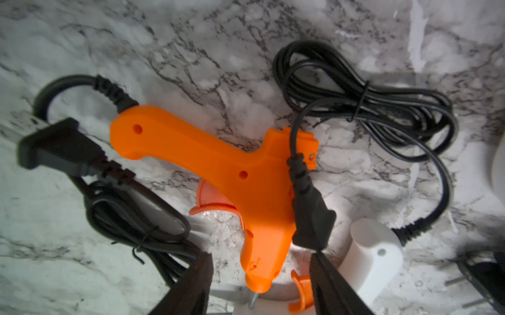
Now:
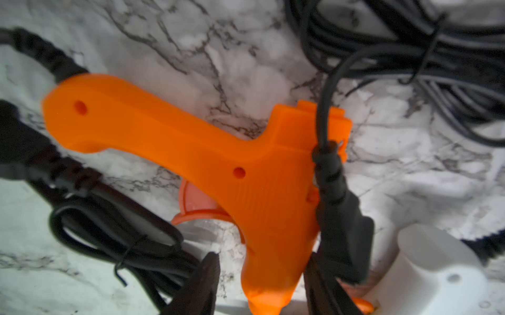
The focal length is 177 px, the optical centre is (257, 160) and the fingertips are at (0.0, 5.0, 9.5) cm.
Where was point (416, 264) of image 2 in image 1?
[360, 244]
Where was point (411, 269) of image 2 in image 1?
[358, 250]
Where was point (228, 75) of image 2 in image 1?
[232, 108]
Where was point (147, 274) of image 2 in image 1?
[160, 257]
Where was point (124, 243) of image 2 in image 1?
[142, 231]
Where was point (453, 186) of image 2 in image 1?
[387, 191]
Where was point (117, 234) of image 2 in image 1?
[137, 223]
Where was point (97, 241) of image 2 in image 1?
[121, 229]
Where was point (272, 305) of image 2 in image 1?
[264, 277]
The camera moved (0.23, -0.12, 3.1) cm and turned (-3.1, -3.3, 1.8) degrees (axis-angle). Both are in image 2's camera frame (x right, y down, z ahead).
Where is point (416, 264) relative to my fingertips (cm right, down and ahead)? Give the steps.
Same point in image 1: (360, 244)
Lens distortion: small
Without the rotation = (360, 244) rotated by (3.1, 3.3, -1.8) degrees = (374, 232)
Shift in x = 374 - 416 = -42 px
Pixels from centre = 374 - 257 = 117 px
Depth = (focal length * move right - pixels from centre * move ahead) / shift = (177 * 0.23 - 117 * 3.1) / (-42) = (40.71 - 362.7) / (-42) = -321.99 / (-42) = 7.7 cm
Right of the camera ≈ 6.9 cm
Down from the camera ≈ 4.2 cm
From the fingertips = (right, down, depth) - fingertips = (6.9, 4.2, 7.7) - (0.0, 5.0, 9.5) = (6.9, -0.8, -1.8) cm
Would the fingertips close on that exact spot? no
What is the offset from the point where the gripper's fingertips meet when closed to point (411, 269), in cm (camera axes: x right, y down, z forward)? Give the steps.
Same point in image 1: (358, 250)
Lens distortion: small
Without the rotation = (358, 250) rotated by (3.1, 3.3, -1.8) degrees = (372, 238)
Shift in x = 372 - 411 = -39 px
Pixels from centre = 372 - 257 = 115 px
Depth = (focal length * move right - pixels from centre * move ahead) / shift = (177 * 0.23 - 115 * 3.1) / (-39) = (40.71 - 356.5) / (-39) = -315.79 / (-39) = 8.1 cm
Right of the camera ≈ 7.0 cm
Down from the camera ≈ 4.7 cm
From the fingertips = (right, down, depth) - fingertips = (7.0, 4.7, 8.1) - (0.0, 5.0, 9.5) = (7.0, -0.3, -1.4) cm
Would the fingertips close on that exact spot? no
